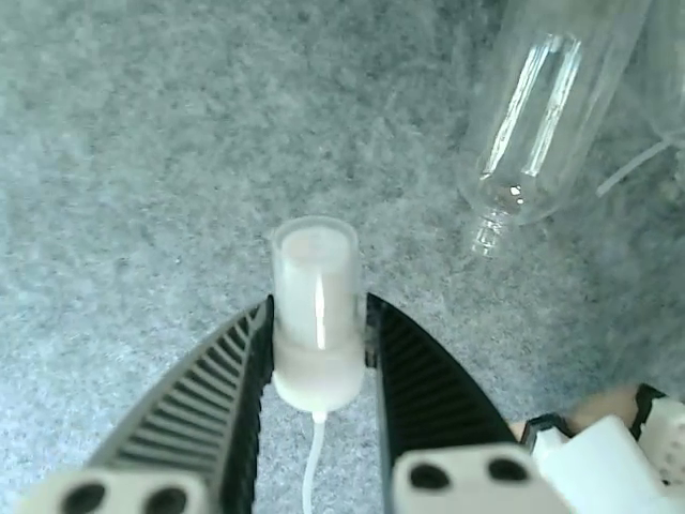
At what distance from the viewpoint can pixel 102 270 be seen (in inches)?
9.49

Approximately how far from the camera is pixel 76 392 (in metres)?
0.27

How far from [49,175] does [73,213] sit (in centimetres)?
2.0

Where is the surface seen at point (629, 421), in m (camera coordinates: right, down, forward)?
(0.139, 0.078, 0.234)

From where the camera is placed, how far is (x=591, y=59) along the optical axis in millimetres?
187

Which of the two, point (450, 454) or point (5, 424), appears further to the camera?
point (5, 424)

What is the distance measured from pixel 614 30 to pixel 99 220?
23.4 cm

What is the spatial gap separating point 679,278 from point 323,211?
0.517 feet

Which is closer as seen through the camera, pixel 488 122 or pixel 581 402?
pixel 488 122

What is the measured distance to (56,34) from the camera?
20.7 cm

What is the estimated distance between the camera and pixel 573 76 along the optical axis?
190mm

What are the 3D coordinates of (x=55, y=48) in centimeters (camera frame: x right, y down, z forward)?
(-12.4, -9.1, 20.9)

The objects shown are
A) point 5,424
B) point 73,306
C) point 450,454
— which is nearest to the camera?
point 450,454

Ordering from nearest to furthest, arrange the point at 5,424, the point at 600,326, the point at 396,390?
the point at 396,390 < the point at 600,326 < the point at 5,424

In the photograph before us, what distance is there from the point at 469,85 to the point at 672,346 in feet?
0.49

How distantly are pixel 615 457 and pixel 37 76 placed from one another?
0.992 ft

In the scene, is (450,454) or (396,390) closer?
(450,454)

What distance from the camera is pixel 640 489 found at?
19.8 centimetres

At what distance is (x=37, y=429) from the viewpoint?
0.28 metres

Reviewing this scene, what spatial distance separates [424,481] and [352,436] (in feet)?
0.61

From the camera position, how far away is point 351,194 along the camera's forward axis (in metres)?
0.21

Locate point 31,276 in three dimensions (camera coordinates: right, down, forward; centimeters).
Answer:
(-15.8, 0.9, 24.7)

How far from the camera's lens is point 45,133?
222mm
